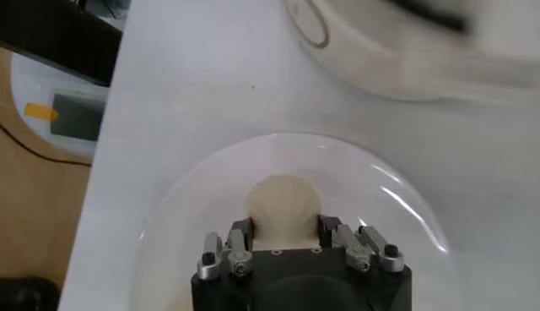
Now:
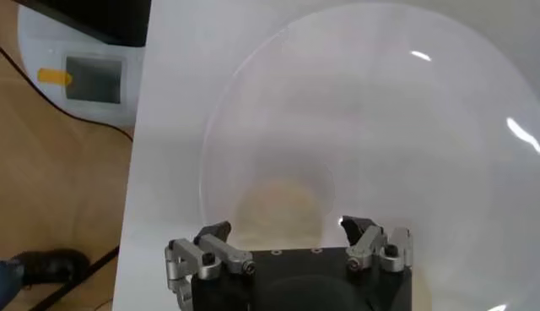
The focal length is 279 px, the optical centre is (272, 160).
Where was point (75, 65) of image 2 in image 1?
[62, 103]
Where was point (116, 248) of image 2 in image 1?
hidden
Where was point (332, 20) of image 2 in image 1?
[261, 140]
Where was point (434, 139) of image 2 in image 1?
hidden
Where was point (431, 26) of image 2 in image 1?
[353, 151]
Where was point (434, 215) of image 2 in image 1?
out of view
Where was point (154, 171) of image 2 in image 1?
[90, 265]
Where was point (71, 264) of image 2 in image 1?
[39, 294]
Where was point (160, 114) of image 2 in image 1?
[101, 211]
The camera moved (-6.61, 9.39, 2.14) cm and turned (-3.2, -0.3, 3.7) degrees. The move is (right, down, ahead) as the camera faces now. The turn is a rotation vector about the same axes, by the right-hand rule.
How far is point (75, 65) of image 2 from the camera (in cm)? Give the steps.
Same point in image 1: (62, 103)
Lens distortion: small
With the camera's turn undone = (62, 103) rotated by (3.2, 0.3, -3.7) degrees = (58, 101)
Shift in y = 101 - 65 = 36 px
Pixels from centre = 101 - 160 = -59 px
Depth = (focal length * move down - pixels from centre * move ahead) / shift = (279 * 9.39 - (-59) * 2.14) / 36 = (2619.81 - (-126.26)) / 36 = 2746.07 / 36 = 76.3 cm
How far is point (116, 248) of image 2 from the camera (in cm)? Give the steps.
Same point in image 1: hidden, so can't triangulate
Depth: about 96.7 cm
